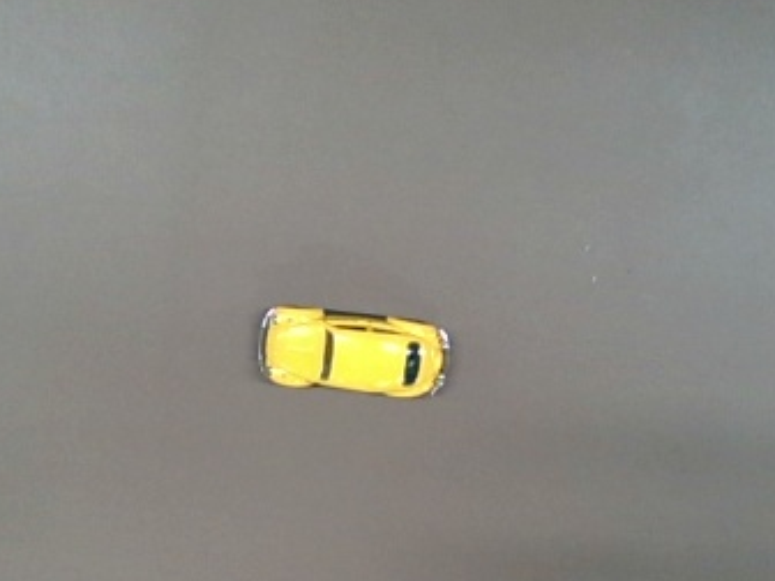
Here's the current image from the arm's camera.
**Question:** Grasp planning: width of the yellow beetle car?
**Answer:** 44mm

**Question:** I need the length of the yellow beetle car.
**Answer:** 112mm

**Question:** If I'm looking through this camera, how far away is the yellow beetle car?
**Answer:** 520mm

